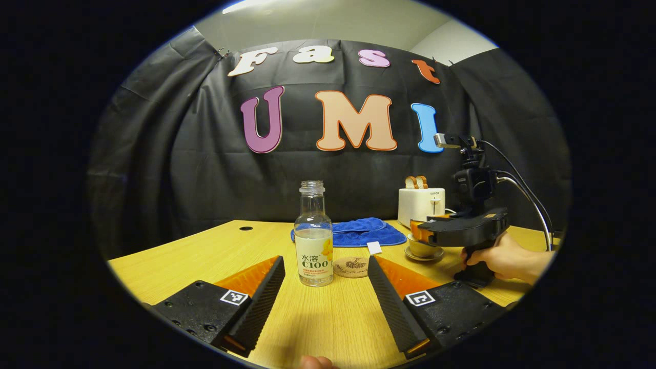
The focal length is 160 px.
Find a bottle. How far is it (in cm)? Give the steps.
Position in the image: (313, 224)
Edges: (294, 234), (332, 233)
Apparent size = sqrt((332 - 294)^2 + (234 - 233)^2) = 38 px
Real size: about 5.3 cm
Distance = focal length * real size / apparent size = 160 * 5.3 / 38 = 22.3 cm
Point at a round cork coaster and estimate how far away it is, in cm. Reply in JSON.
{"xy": [349, 267], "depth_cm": 28.9}
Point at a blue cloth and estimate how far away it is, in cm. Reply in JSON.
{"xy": [356, 232], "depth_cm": 48.1}
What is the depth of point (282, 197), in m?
0.663
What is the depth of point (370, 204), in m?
0.664
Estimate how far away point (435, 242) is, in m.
0.179
